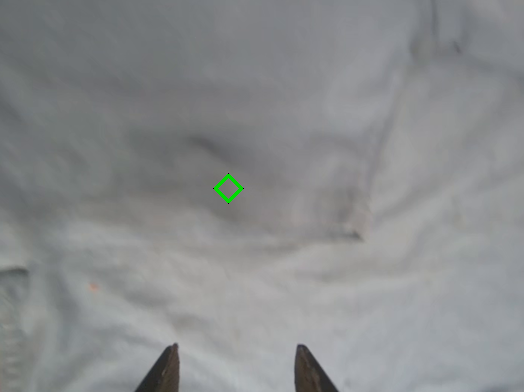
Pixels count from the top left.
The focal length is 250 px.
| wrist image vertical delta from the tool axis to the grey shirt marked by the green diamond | up by 36 mm |
